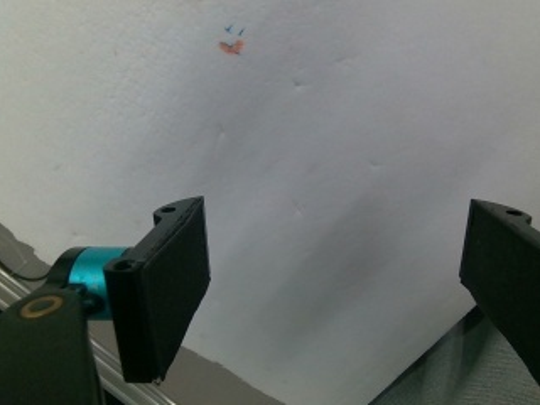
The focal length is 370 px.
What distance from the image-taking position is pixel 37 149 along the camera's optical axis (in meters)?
0.178

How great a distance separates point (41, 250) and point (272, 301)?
118mm

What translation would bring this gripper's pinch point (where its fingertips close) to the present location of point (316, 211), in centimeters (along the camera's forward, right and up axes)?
(4.6, 0.2, 0.4)

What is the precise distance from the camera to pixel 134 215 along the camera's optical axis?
176 millimetres

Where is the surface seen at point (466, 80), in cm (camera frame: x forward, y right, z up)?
(13.4, 7.5, 4.7)

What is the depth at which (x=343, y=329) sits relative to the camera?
0.555ft

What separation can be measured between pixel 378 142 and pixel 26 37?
158 millimetres

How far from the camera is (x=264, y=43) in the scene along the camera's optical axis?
5.77 inches

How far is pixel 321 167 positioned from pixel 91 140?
0.104 m

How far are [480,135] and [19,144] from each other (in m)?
0.203

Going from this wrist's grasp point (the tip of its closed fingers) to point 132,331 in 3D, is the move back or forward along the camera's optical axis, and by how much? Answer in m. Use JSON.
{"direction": "back", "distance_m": 0.042}

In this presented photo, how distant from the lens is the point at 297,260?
16.5 cm

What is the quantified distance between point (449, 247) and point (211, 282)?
10.9cm

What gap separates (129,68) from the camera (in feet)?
0.526

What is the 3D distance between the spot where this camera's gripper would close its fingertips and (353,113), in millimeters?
57

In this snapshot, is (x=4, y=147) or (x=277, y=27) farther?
(x=4, y=147)

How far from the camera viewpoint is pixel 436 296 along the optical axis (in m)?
0.156

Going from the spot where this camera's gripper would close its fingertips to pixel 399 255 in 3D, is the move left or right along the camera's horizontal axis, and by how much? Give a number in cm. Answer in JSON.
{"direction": "right", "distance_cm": 3.8}

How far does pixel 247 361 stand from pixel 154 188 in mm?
96

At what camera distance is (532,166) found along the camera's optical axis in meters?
0.136

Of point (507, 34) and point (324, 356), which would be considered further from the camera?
point (324, 356)

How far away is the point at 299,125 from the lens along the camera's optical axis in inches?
5.95

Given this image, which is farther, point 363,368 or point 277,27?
point 363,368

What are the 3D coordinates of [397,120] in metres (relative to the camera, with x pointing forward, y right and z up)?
(0.143, 0.051, 0.033)

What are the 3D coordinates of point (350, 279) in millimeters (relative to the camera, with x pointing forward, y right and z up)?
(162, 36, -35)
